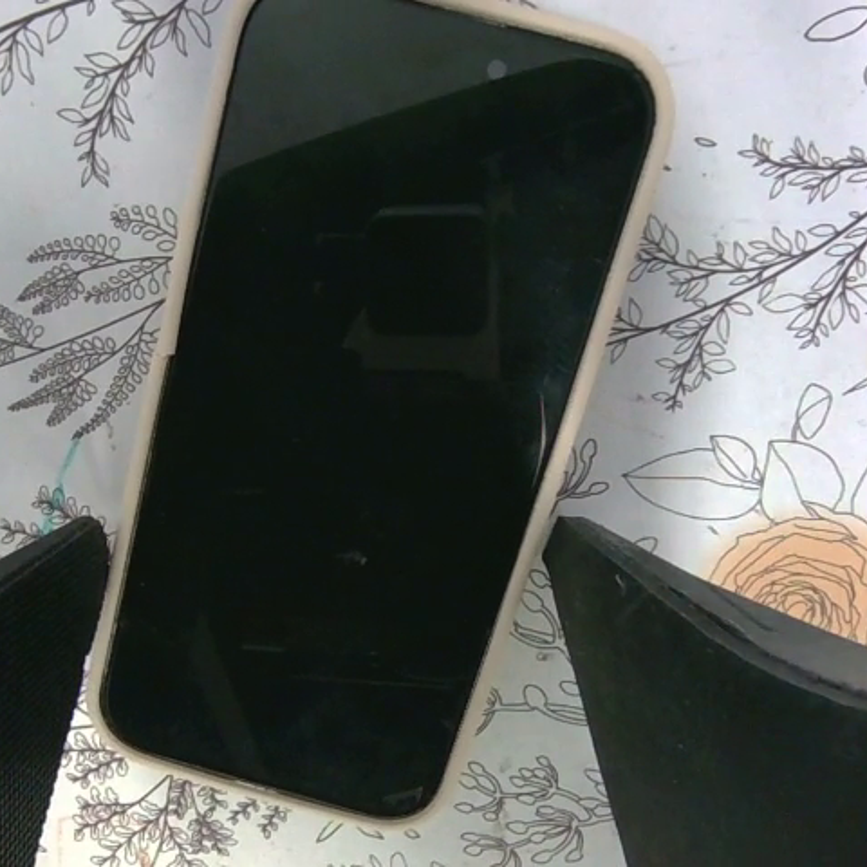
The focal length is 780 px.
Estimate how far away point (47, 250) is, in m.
0.15
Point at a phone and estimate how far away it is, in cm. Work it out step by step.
Location: (414, 215)
Endpoints: (159, 342), (570, 448)
Span in pixels = √((570 - 159)² + (448 - 342)²) = 424 px
Real span ≈ 7.3 cm
Depth = focal length × real span / span in pixels = 780 × 7.3 / 424 = 13.4 cm
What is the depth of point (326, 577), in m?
0.14
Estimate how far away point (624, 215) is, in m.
0.12
